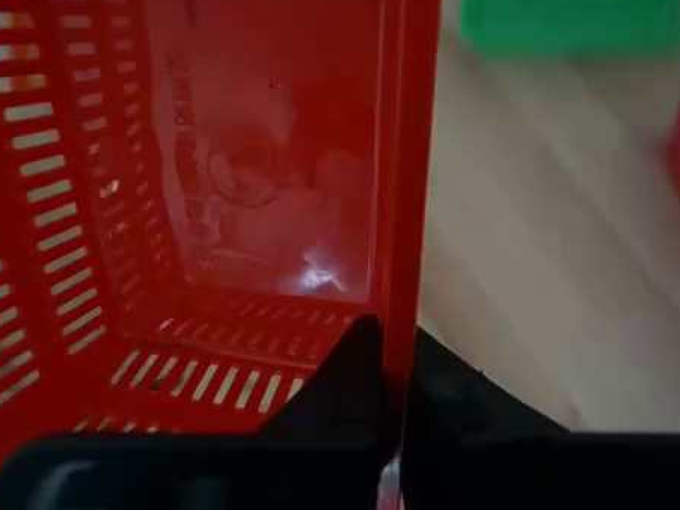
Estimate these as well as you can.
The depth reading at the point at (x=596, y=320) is 0.33 metres.
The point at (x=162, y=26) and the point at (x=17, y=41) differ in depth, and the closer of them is the point at (x=17, y=41).
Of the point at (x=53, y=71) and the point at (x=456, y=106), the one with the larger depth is the point at (x=456, y=106).
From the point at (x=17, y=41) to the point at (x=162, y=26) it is 0.04 metres.
